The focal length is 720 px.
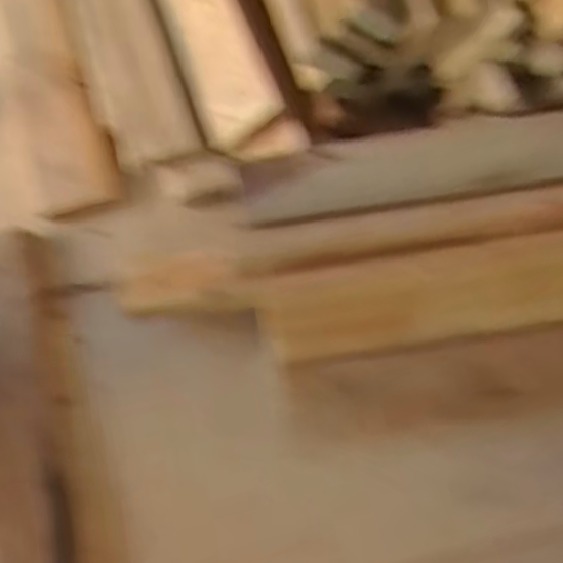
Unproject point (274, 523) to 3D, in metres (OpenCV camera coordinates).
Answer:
(-0.005, 0.159, 0.476)

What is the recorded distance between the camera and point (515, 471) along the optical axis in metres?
0.488

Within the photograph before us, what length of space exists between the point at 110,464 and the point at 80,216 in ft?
0.610

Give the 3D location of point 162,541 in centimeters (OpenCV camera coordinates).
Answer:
(-7.8, 17.0, 46.7)

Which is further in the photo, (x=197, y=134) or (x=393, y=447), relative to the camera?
(x=197, y=134)

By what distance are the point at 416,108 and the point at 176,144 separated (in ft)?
0.617

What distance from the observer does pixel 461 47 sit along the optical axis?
1.732 ft

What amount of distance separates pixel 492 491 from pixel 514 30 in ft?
1.032

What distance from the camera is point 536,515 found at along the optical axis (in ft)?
1.575

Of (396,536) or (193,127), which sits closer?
(396,536)

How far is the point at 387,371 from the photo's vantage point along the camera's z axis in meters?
0.499

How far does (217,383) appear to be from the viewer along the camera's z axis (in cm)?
49.5

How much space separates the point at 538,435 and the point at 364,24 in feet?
0.984

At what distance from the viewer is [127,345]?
49.3 centimetres

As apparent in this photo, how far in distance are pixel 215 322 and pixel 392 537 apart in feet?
0.595

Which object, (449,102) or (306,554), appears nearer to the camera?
(306,554)

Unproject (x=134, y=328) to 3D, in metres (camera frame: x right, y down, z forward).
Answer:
(-0.102, 0.033, 0.494)

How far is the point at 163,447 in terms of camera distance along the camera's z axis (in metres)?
0.487

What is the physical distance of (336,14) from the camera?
1.577ft

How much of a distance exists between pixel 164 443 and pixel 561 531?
26.4 cm

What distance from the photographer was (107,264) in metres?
0.527
